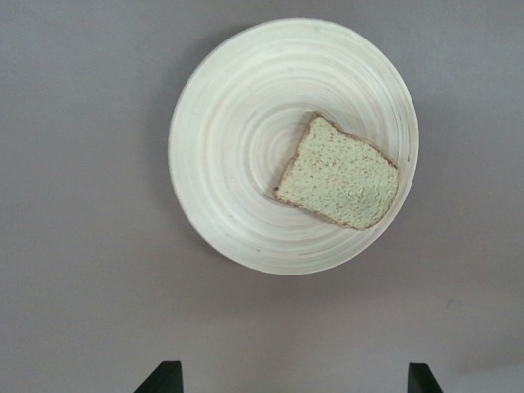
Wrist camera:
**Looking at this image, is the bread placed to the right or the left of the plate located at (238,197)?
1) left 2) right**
2

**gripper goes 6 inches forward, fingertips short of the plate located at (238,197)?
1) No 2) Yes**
2

